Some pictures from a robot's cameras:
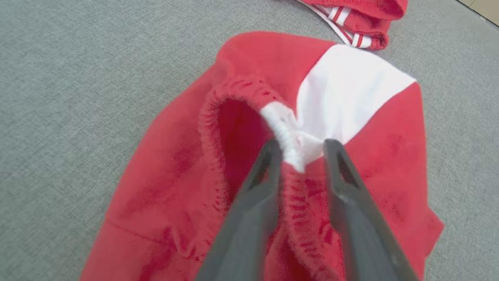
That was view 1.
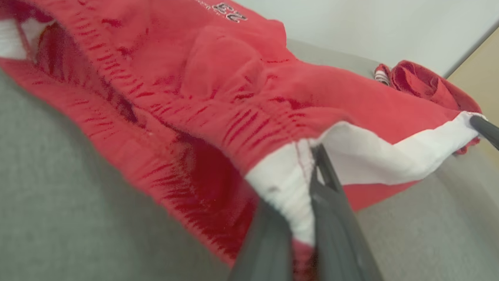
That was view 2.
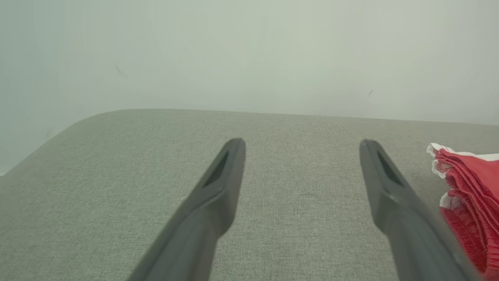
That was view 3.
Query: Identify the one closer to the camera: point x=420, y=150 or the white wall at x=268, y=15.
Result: Point x=420, y=150.
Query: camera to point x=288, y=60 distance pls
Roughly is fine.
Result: 63cm.
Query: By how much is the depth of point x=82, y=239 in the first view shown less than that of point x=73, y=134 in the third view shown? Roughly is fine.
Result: 30cm.
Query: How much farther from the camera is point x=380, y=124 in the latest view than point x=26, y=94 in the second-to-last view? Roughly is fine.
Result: 32cm.
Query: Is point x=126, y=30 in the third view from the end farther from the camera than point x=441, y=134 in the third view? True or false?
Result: False.
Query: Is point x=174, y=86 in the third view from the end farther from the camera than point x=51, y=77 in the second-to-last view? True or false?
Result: True.
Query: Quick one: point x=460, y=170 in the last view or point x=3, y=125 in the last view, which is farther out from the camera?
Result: Point x=3, y=125 in the last view.
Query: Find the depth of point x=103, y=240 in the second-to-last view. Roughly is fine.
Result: 12cm.
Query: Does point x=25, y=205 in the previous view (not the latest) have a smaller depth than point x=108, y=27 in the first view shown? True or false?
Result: True.
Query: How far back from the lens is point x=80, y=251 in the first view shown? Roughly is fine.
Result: 16cm.
